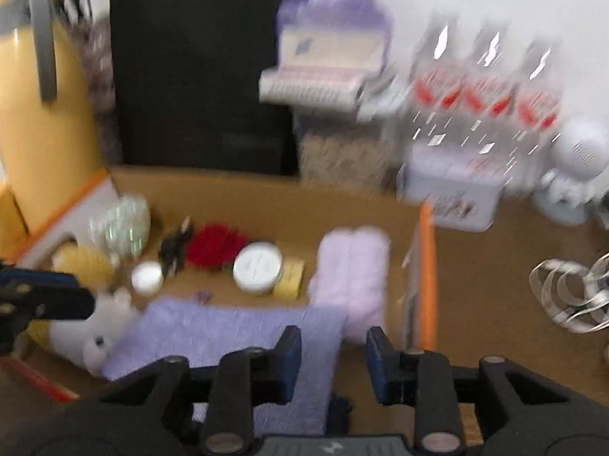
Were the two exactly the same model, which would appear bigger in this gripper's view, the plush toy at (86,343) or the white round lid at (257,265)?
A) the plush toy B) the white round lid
A
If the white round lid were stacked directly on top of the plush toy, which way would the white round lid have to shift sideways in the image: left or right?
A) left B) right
A
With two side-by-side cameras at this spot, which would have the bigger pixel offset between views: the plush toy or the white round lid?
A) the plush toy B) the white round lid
A
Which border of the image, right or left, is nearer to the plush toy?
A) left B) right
A
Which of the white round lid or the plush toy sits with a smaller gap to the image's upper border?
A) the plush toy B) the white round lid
B
